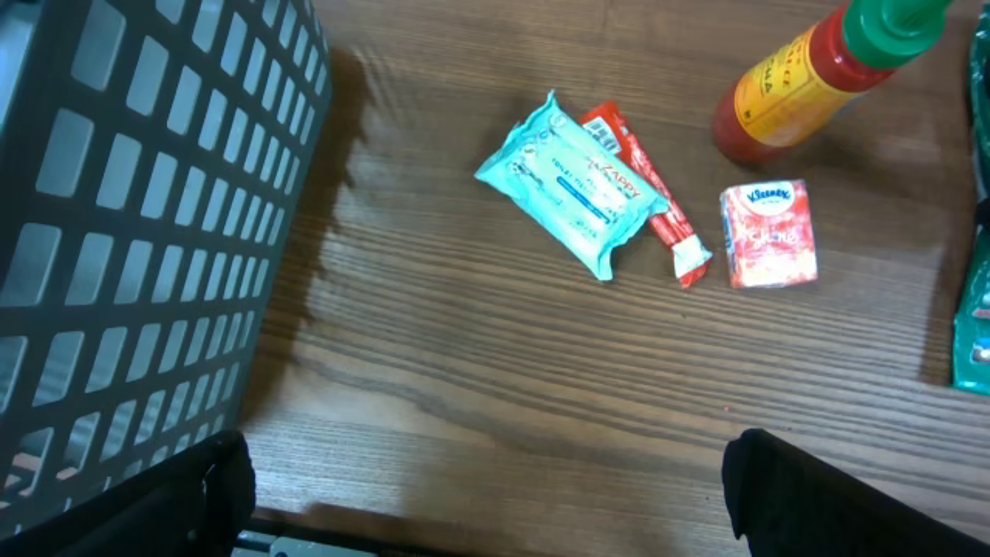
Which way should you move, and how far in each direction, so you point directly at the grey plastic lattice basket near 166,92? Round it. Left: 13 cm, up: 5 cm
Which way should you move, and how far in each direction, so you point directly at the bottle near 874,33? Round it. Right: 18 cm, up: 7 cm
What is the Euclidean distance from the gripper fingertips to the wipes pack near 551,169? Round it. 29 cm
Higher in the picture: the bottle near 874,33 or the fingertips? The bottle near 874,33
